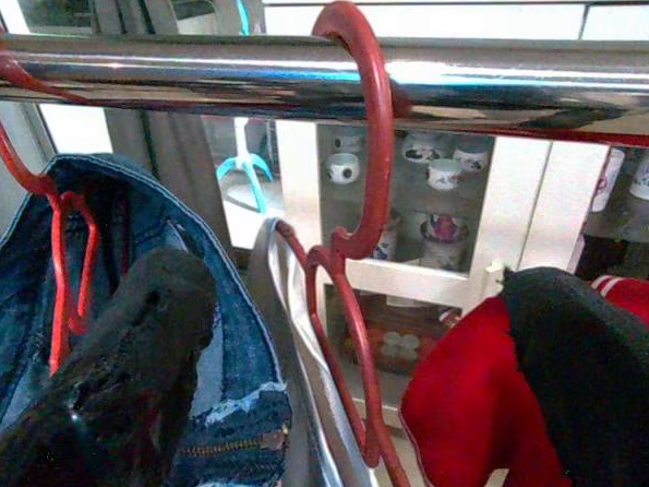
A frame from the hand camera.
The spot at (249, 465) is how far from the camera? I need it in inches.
7.1 inches
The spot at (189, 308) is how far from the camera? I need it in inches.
3.2 inches
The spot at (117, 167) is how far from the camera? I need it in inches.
8.3 inches
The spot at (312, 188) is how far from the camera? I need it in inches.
27.5 inches
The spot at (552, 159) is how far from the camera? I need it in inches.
21.2 inches
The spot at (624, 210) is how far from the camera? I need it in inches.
24.8 inches
